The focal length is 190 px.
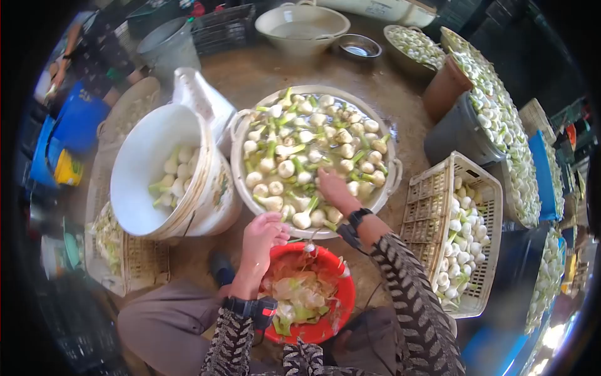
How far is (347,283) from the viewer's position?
444mm

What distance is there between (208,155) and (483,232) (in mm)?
905

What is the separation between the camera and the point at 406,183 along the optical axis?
2.509ft

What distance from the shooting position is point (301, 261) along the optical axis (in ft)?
1.80

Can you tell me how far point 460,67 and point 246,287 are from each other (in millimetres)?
1078

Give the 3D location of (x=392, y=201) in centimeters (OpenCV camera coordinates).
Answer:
(34.0, 2.6, 74.0)

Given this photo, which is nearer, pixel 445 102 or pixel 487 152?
pixel 487 152

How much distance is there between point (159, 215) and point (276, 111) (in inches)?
20.78

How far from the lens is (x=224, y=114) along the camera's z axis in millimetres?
521

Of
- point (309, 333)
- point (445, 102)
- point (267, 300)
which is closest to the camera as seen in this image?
point (267, 300)

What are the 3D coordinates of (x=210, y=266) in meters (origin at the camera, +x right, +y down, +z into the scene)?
(-0.358, 0.258, 0.587)

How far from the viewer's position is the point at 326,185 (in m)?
0.53

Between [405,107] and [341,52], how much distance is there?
0.48m

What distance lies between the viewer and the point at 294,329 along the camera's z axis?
463 mm

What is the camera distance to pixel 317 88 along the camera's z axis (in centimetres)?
61.8

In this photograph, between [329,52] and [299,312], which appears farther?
[329,52]

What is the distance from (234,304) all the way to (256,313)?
4.2 centimetres

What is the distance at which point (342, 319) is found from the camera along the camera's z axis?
1.352 ft

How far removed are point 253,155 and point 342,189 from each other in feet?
0.96

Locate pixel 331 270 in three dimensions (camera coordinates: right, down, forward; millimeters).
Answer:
(62, 222, 528)

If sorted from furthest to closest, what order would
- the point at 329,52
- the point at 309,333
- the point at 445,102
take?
1. the point at 329,52
2. the point at 445,102
3. the point at 309,333

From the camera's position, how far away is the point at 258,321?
0.29 metres
